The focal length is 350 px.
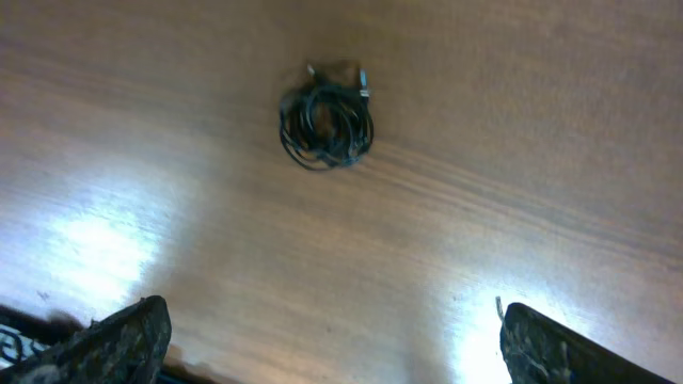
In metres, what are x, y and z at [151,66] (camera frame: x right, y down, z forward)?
(-0.200, -0.133, 0.367)

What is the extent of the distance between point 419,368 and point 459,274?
0.403ft

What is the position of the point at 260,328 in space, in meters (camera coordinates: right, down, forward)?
(-0.093, 0.164, 0.412)

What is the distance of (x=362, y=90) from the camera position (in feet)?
1.089

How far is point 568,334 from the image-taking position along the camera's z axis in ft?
0.239

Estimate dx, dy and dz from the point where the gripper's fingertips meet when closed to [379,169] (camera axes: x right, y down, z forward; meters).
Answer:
(0.041, -0.057, 0.256)

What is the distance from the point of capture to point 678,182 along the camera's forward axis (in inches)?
12.19

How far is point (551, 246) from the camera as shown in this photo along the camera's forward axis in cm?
33.9

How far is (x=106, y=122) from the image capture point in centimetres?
38.9

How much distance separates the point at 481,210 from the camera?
342mm

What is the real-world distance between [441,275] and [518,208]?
102 millimetres

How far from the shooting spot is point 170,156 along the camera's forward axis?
385 millimetres

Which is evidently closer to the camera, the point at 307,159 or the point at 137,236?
the point at 307,159

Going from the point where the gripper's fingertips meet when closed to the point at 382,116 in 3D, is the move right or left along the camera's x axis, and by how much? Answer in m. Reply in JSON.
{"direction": "right", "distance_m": 0.043}

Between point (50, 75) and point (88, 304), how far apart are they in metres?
0.286

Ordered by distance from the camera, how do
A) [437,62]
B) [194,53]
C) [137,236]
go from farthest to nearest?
[137,236]
[194,53]
[437,62]

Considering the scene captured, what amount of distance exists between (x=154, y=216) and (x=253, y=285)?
0.142m

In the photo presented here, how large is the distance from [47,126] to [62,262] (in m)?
0.173

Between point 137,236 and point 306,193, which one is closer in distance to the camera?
point 306,193

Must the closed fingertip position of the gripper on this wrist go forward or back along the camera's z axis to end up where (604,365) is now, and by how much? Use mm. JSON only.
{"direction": "back", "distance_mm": 34}

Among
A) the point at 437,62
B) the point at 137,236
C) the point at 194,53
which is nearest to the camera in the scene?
the point at 437,62

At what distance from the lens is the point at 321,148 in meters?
0.345

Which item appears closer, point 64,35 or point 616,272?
point 616,272

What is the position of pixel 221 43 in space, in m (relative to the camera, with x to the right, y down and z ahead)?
(-0.119, -0.150, 0.350)

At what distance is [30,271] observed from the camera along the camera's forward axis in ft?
1.484

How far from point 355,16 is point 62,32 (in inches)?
12.71

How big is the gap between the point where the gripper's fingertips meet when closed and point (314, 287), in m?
0.305
